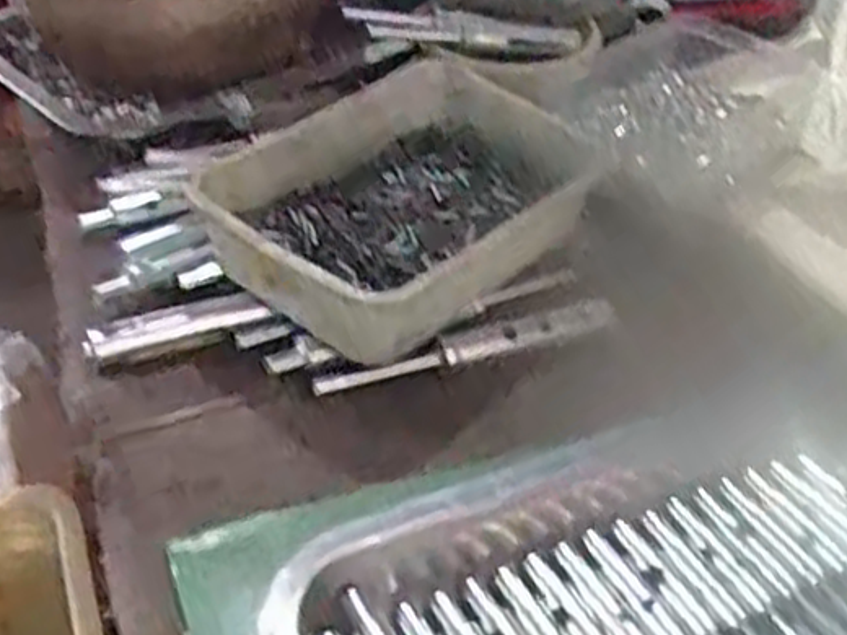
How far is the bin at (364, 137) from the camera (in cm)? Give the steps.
Edge pixels: (245, 288), (568, 128)
Physical size ≈ 17.1 cm
Size in pixels = √((568 − 245)² + (288 − 128)²) = 360 px
Focal length ≈ 1110 px
Distance = focal length × physical size / size in pixels = 1110 × 17.1 / 360 = 52.7 cm
